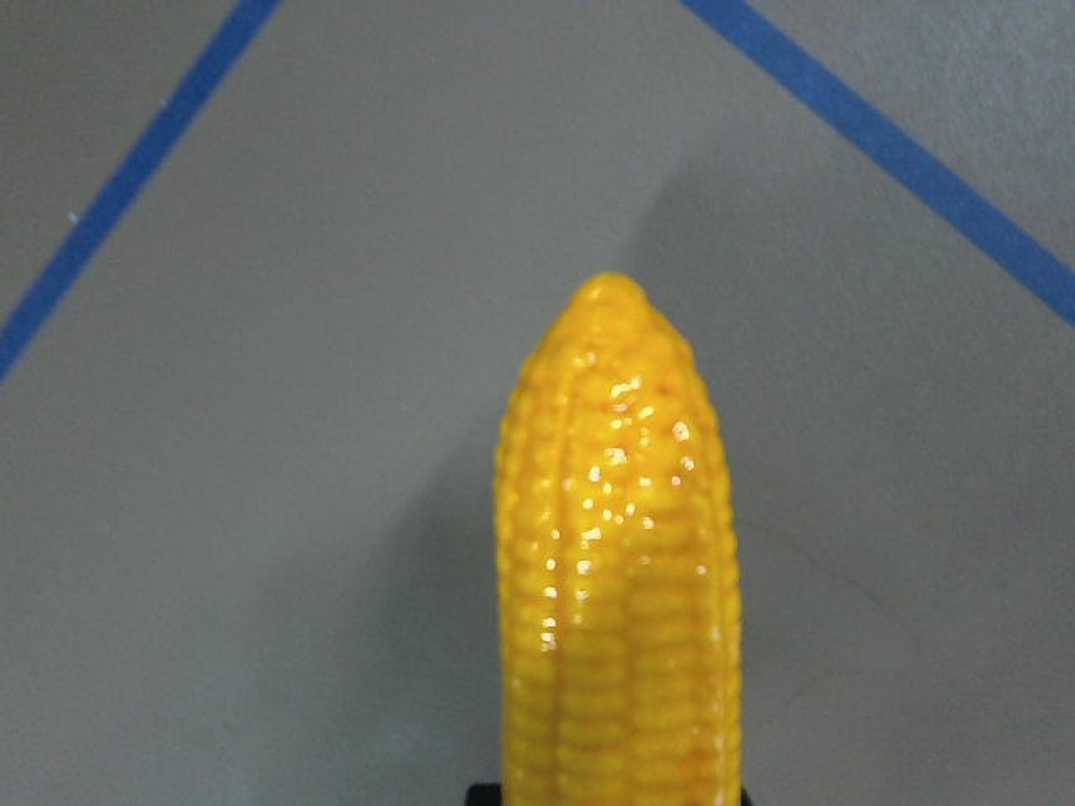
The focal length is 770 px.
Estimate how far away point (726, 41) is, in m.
0.198
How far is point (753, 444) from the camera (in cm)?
20.3
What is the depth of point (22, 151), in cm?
22.5
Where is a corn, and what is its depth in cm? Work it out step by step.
Position in the image: (617, 570)
Edges: (498, 545), (734, 537)
Span in the image = sqrt((734 - 498)^2 + (545 - 537)^2) = 236 px
Physical span: about 4.0 cm
Distance from the camera = focal length * physical span / span in the image = 770 * 4.0 / 236 = 13.1 cm
